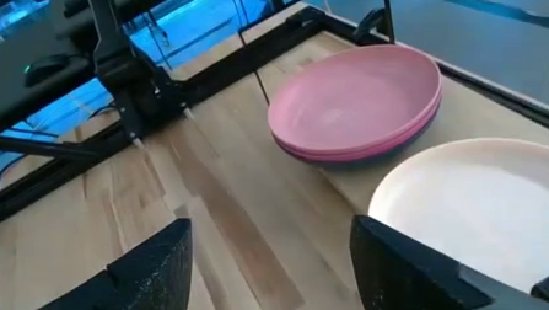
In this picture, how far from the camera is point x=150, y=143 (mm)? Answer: About 720mm.
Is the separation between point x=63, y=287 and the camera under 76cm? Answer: Yes.
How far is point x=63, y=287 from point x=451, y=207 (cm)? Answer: About 50.0cm.
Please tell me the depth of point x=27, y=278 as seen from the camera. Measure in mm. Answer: About 560mm.
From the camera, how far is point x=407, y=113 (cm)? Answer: About 47.1cm.
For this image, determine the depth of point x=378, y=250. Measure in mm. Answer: About 89mm.
